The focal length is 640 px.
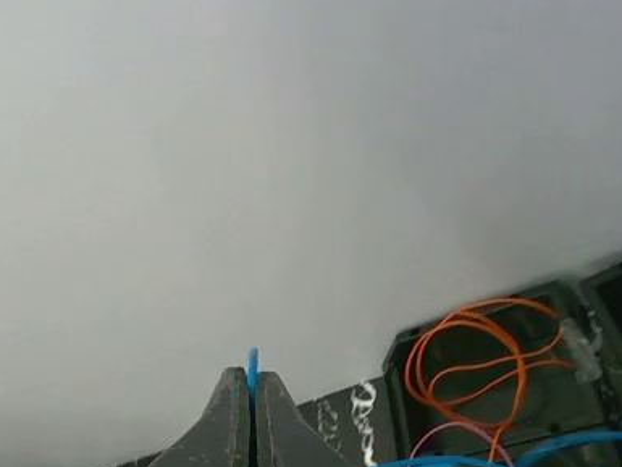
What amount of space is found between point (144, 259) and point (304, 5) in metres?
0.220

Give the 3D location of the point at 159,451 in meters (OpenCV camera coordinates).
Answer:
(-0.190, 0.273, 0.759)

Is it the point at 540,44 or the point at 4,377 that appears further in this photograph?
the point at 4,377

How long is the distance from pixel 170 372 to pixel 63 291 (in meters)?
0.161

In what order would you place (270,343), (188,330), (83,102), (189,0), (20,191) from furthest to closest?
1. (270,343)
2. (188,330)
3. (20,191)
4. (83,102)
5. (189,0)

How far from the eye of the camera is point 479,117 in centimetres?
38.7

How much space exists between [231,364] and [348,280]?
16.4 centimetres

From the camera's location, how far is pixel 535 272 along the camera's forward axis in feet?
1.723

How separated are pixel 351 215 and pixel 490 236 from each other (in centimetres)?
11.2

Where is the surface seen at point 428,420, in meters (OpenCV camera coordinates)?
(0.106, 0.170, 0.568)

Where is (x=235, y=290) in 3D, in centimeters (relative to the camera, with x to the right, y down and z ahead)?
(-6.1, 4.5, 49.8)

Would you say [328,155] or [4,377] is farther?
[4,377]

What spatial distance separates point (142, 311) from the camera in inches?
19.92

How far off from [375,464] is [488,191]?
0.987 feet

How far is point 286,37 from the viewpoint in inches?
12.89

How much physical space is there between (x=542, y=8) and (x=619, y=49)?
0.059 meters

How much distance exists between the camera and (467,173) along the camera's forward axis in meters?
0.424

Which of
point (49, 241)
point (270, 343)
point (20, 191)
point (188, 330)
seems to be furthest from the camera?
point (270, 343)

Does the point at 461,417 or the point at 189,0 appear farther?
the point at 461,417

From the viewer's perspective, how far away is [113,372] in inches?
22.90

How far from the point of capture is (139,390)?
620 millimetres

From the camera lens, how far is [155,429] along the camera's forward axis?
701 mm

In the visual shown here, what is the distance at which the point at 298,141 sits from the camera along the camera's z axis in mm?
383
